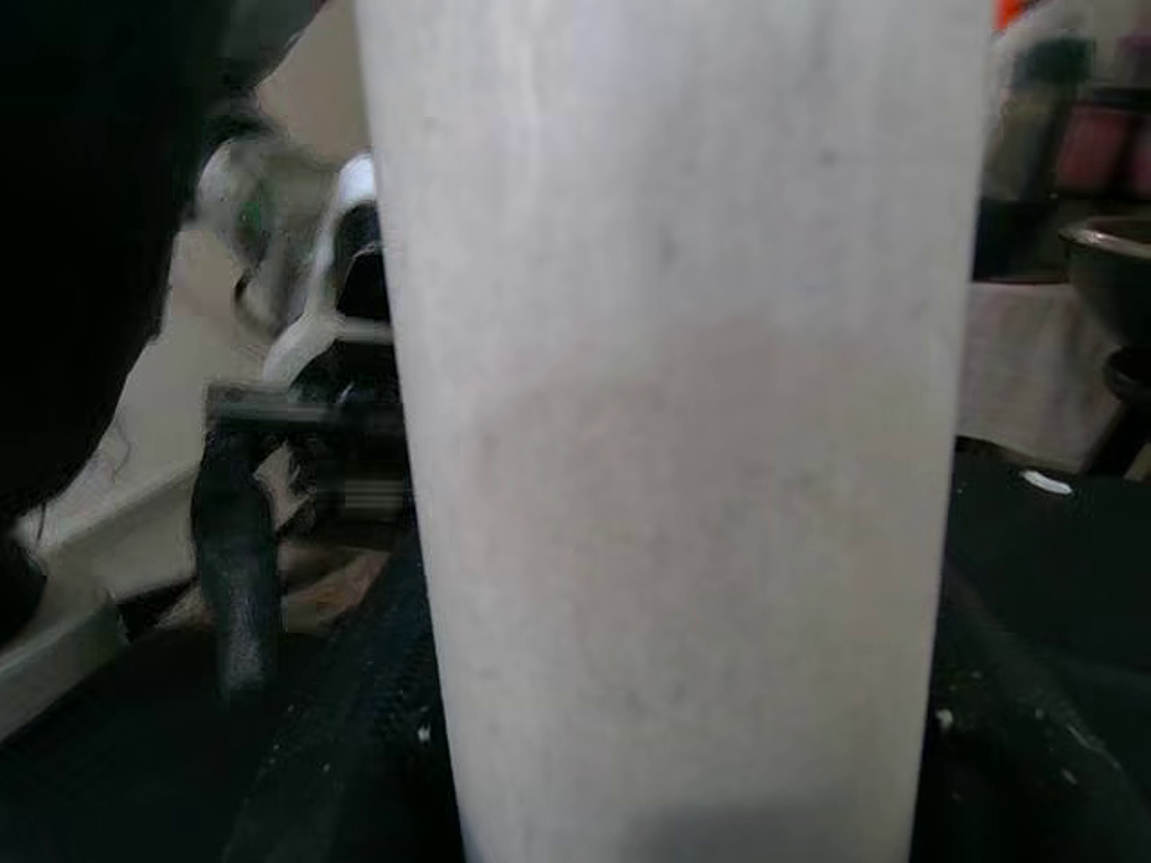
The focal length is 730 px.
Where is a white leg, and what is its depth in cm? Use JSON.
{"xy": [684, 434], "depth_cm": 4.9}
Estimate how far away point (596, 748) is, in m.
0.05
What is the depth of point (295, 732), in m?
0.06
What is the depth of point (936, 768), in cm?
6.0
